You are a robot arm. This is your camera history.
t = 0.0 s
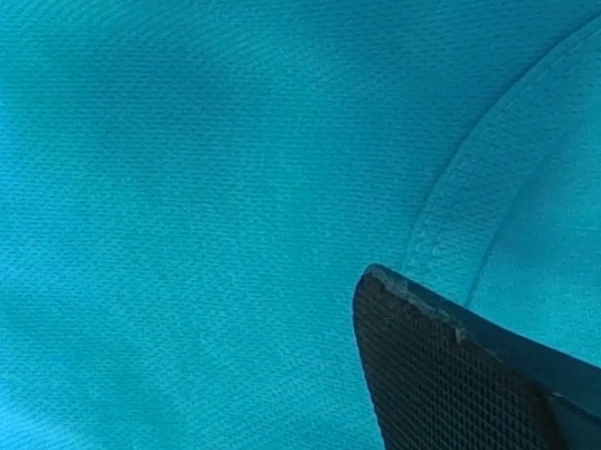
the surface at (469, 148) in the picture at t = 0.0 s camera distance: 16.8 cm
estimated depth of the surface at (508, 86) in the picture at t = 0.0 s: 16.1 cm
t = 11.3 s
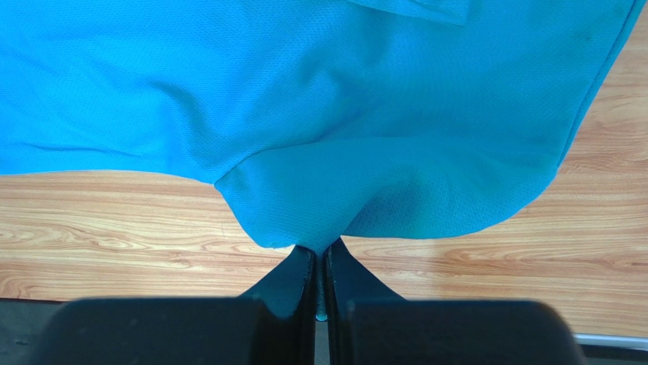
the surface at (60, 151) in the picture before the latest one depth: 17.5 cm
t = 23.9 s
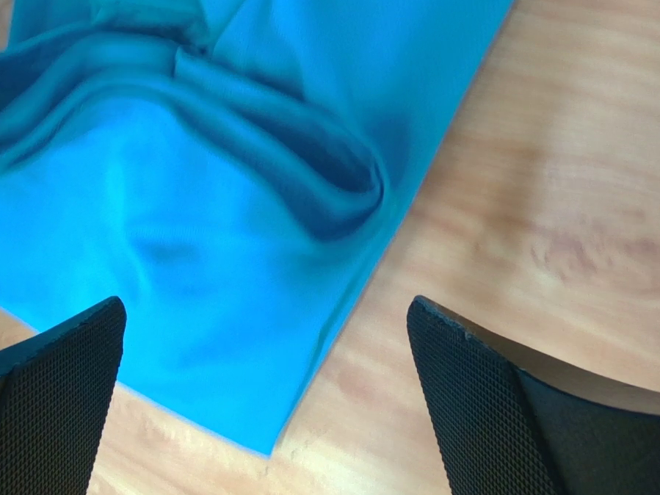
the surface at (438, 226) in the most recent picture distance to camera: 19.8 cm
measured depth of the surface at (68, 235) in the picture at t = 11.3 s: 28.2 cm
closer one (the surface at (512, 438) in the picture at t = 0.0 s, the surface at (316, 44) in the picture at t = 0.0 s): The surface at (512, 438) in the picture at t = 0.0 s
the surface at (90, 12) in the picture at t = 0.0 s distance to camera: 15.9 cm
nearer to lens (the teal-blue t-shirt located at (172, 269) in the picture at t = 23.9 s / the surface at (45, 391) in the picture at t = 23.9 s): The surface at (45, 391) in the picture at t = 23.9 s
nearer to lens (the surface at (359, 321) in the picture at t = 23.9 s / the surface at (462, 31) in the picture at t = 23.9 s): The surface at (462, 31) in the picture at t = 23.9 s
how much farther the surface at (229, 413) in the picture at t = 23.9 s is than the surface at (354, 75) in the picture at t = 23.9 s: 6.7 cm
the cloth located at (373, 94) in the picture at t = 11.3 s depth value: 18.7 cm
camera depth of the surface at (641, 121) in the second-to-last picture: 18.1 cm
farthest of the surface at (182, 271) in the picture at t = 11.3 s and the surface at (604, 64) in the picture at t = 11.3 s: The surface at (182, 271) in the picture at t = 11.3 s
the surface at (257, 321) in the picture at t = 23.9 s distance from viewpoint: 21.4 cm
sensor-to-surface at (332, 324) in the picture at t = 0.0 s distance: 19.1 cm
